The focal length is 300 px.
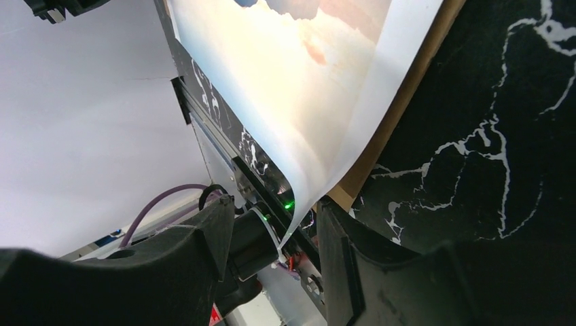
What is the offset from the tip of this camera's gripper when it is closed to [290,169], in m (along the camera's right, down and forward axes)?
(0.009, -0.015, 0.060)

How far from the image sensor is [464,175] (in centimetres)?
9.6

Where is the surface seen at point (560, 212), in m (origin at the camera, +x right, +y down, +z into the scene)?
(0.071, 0.012, 0.076)

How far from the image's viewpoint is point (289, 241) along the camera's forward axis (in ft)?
0.991

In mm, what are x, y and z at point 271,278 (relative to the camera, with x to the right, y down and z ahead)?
(-32, 211, 553)

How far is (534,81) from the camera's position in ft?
0.225

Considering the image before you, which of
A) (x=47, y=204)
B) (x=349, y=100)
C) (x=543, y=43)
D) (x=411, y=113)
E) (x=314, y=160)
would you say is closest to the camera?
(x=543, y=43)

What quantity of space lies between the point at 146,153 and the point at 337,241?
518 mm

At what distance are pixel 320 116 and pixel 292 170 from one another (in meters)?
0.065

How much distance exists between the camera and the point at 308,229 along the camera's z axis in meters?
0.254

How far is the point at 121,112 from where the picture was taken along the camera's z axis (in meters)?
0.457

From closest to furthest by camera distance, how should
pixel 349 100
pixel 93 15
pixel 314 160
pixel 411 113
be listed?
1. pixel 411 113
2. pixel 349 100
3. pixel 314 160
4. pixel 93 15

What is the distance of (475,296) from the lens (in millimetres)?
31

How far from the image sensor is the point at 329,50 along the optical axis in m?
0.123

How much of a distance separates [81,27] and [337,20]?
15.61 inches

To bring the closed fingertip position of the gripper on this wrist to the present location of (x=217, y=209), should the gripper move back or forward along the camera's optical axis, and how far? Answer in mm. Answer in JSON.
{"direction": "back", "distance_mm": 32}

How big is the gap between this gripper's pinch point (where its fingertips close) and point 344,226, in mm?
58

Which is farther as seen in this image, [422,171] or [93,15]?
[93,15]

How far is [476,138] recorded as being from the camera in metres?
0.087

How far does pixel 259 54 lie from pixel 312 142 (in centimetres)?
6.2

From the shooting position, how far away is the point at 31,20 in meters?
0.337

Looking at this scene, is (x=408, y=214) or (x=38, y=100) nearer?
(x=408, y=214)

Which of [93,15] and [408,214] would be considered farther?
[93,15]

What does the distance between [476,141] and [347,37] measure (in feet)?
0.192

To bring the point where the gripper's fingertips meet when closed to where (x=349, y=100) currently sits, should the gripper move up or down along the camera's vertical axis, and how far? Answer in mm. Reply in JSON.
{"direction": "up", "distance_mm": 46}

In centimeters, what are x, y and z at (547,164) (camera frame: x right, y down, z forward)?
(6.6, -0.1, 7.4)

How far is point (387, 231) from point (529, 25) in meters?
0.107
